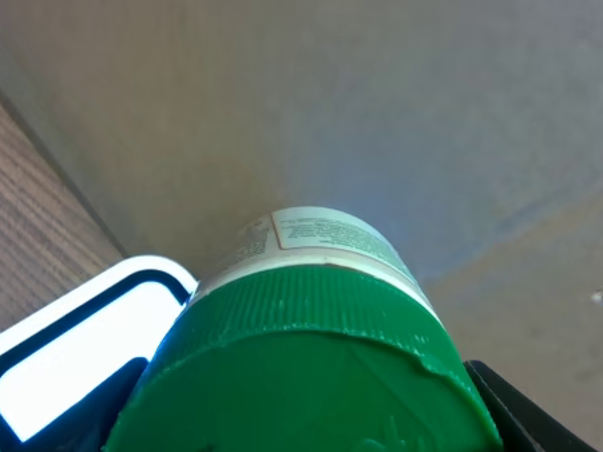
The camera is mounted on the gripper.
The z-distance from the camera to point (226, 155) is 24.4cm.
In this photo, of point (500, 388) and point (62, 373), the one closer to the camera is point (500, 388).
Seen from the camera, point (40, 233) lies at a depth of 26.7cm.
